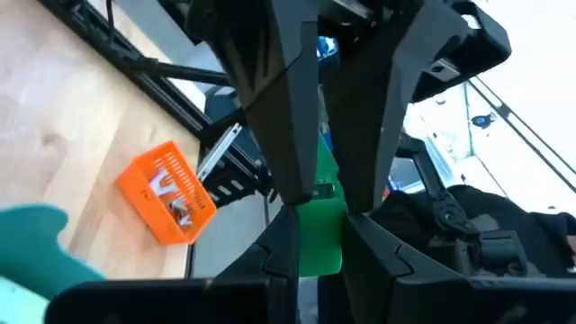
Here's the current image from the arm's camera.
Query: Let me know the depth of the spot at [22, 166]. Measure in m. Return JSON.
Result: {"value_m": 0.334}
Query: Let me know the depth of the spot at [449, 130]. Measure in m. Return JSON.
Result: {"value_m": 3.650}
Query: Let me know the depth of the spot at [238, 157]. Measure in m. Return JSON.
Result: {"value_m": 0.806}
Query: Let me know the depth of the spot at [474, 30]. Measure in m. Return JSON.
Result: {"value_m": 0.128}
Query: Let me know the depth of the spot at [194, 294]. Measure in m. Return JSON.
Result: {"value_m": 0.036}
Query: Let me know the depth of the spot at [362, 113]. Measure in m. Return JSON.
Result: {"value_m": 0.109}
